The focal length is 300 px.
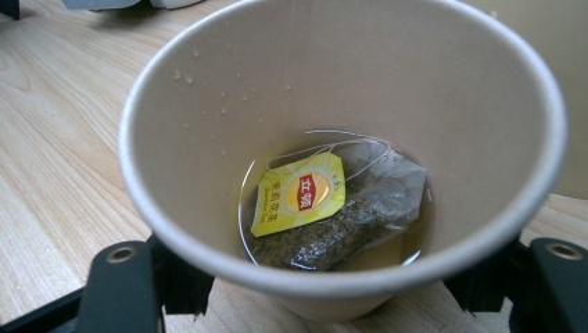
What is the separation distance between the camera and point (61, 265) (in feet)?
0.42

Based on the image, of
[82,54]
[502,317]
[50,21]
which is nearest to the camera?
[502,317]

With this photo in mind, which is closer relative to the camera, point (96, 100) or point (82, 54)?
point (96, 100)

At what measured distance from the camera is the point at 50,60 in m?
0.24

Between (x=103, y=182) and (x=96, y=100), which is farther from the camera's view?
(x=96, y=100)

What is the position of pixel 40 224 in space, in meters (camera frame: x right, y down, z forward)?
(-0.120, 0.028, 0.143)

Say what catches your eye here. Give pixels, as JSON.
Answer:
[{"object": "cup", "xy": [333, 139]}, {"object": "yellow tag", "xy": [298, 193]}, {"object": "used tea bag", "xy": [347, 222]}]

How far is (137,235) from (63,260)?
33 millimetres

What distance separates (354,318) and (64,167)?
0.17 meters

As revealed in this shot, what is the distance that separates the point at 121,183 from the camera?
152mm

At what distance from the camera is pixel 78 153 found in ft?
0.55

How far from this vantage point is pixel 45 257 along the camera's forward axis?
0.432 feet

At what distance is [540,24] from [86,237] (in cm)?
18.7

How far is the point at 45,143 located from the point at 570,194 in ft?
0.87

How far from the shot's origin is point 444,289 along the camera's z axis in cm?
10.6

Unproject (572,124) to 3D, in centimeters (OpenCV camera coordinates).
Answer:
(9.3, -1.4, 10.0)

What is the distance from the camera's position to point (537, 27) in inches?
3.50

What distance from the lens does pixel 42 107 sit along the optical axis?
0.20 meters
